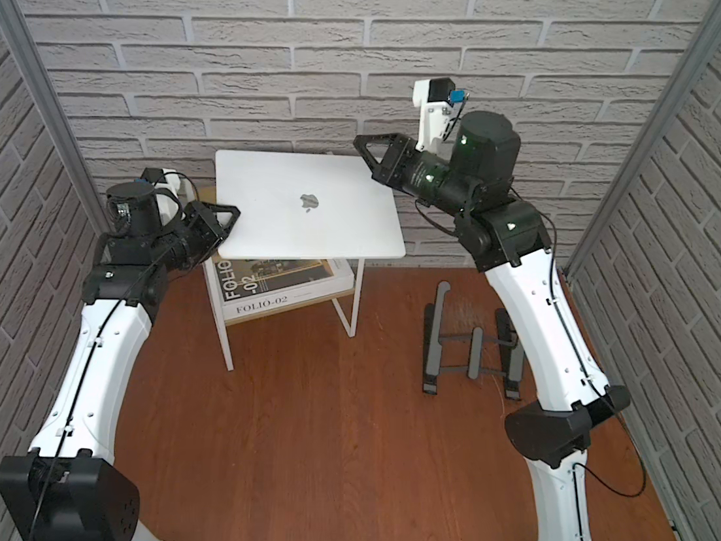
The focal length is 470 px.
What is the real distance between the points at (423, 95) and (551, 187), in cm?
62.5
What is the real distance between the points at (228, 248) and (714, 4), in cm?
90.0
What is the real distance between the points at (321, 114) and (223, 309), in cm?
43.5
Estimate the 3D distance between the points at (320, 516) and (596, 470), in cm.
53.6
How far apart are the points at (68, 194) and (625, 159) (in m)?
1.20
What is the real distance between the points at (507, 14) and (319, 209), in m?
0.46
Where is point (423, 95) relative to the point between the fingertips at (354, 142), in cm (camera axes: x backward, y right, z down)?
7.1, 8.3, -3.3
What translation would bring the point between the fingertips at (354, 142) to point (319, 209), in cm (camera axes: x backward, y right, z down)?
-12.5, -5.0, 6.7
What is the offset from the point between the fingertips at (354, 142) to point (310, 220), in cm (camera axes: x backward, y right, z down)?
-11.4, -6.5, 8.9
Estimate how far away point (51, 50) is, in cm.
85.9
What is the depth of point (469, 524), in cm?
83.7
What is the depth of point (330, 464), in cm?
90.5
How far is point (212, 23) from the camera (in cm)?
81.9
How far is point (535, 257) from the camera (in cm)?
53.2
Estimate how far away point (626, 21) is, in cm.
81.6
